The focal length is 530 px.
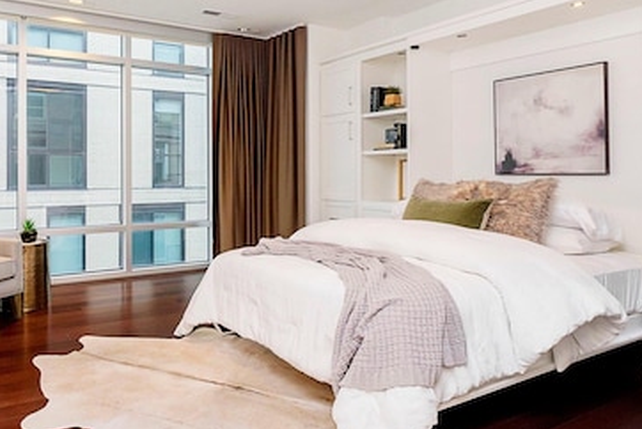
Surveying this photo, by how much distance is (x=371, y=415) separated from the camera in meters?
1.90

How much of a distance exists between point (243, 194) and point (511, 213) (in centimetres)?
277

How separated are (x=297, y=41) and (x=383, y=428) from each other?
416 centimetres

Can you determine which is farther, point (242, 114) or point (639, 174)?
point (242, 114)

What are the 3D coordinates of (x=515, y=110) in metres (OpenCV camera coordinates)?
(1.40, -0.79, 4.18)

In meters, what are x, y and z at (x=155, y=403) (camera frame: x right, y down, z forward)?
(-0.73, 0.82, 2.28)

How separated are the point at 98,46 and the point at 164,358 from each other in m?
3.30

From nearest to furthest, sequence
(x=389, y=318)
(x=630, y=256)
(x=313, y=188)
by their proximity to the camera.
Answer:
(x=389, y=318)
(x=630, y=256)
(x=313, y=188)

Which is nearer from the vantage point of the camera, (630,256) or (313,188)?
(630,256)

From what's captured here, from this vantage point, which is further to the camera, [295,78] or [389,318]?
[295,78]

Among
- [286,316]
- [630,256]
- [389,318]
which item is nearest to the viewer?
[389,318]

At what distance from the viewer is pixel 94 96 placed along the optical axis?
472 centimetres

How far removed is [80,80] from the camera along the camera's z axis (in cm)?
461

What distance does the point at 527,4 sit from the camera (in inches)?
143

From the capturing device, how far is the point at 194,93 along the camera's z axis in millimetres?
5416

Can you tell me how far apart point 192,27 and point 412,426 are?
4423mm

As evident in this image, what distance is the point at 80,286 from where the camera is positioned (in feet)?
14.8

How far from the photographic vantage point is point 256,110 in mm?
5503

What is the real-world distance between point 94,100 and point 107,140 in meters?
0.41

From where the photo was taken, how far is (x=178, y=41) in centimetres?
512

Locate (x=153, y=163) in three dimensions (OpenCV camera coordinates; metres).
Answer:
(-1.73, -0.52, 5.17)

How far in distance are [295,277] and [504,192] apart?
1.81 m

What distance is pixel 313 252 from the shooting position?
2.76m
